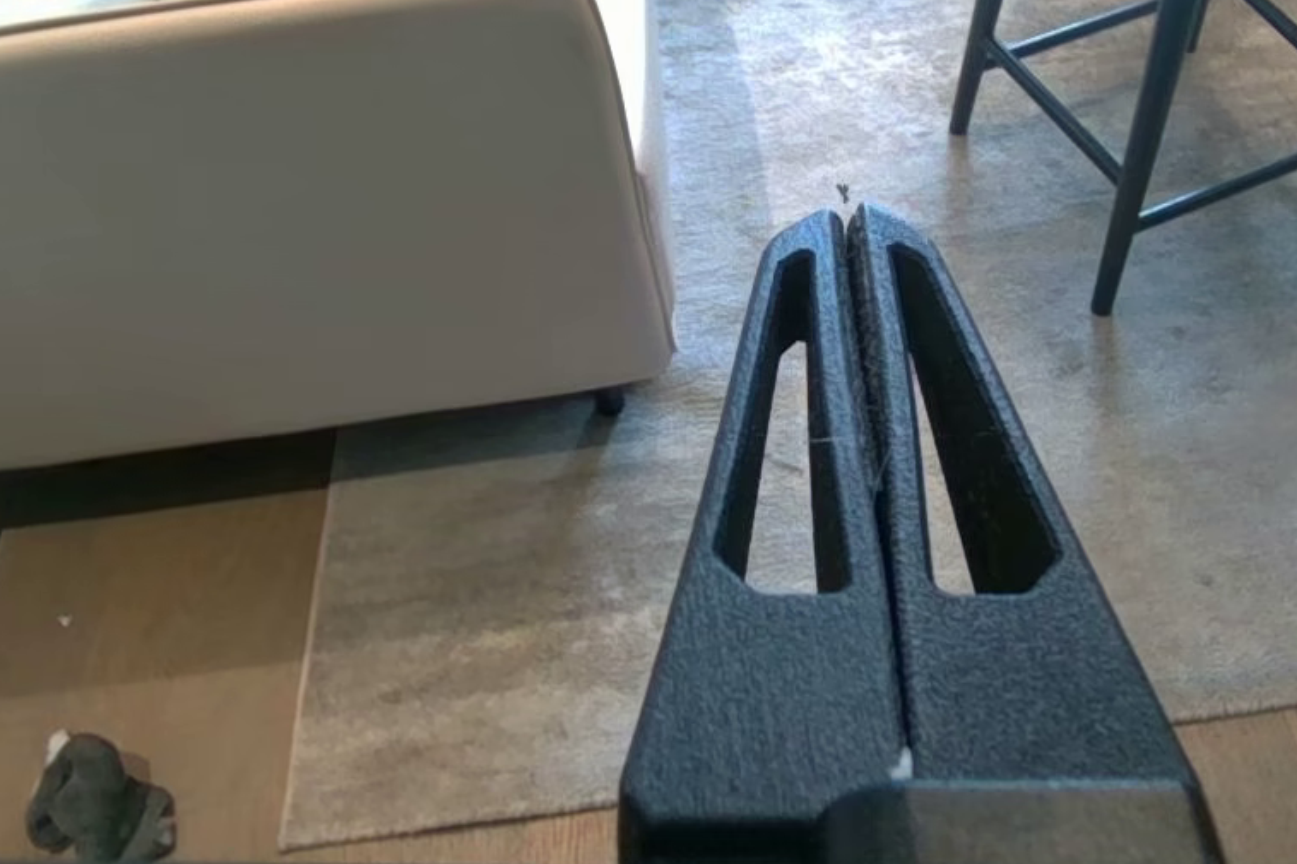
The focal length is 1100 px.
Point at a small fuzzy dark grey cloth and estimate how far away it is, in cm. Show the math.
Position in the image: (96, 799)
Edge pixels: (37, 786), (175, 817)
Size in the image = √((175 - 37)² + (817 - 786)²) = 141 px
Real size ≈ 12.9 cm
Depth = focal length · real size / size in the image = 1100 · 12.9 / 141 = 100.6 cm
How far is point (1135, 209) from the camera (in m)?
1.262
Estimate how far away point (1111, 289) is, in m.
1.336
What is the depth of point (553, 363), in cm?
114.1
